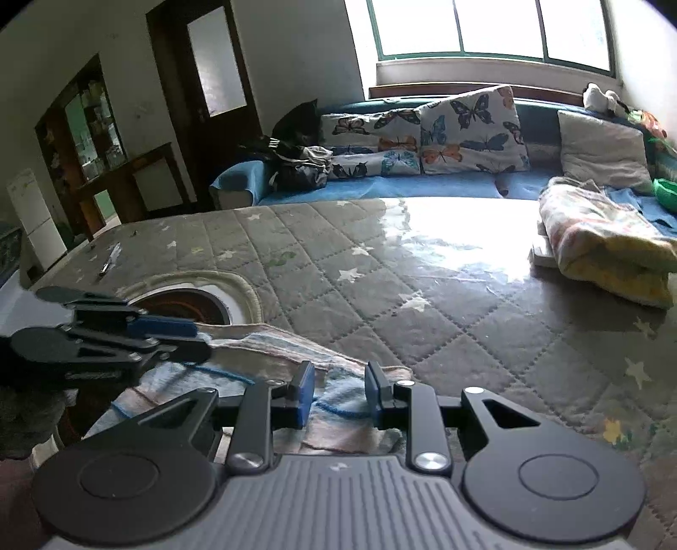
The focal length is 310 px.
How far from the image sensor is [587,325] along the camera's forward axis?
0.193 meters

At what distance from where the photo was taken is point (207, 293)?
333mm

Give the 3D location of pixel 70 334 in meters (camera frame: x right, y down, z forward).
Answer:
(-0.171, 0.027, 0.145)

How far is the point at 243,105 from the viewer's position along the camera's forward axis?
2204 mm

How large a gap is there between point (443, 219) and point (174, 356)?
1.068ft

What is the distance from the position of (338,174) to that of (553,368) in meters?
1.572

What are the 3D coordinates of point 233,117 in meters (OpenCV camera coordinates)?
(-0.853, -1.435, 2.181)

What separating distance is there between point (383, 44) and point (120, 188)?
2844 mm

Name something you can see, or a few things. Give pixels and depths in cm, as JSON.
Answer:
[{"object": "folded colourful blanket", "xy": [601, 241], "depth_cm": 19.7}, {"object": "cloth", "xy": [339, 402], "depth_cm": 15.3}]

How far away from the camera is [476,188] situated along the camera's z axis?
4.083ft

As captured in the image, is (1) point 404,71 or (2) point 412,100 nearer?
(2) point 412,100

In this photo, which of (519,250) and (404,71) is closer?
(519,250)

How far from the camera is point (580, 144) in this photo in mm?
1192

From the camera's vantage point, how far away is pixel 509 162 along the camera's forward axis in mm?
1370

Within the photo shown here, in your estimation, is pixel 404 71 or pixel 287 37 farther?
pixel 404 71

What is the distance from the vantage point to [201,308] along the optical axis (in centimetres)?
31.3

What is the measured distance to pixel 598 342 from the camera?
0.178m

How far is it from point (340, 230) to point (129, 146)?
3.222 meters
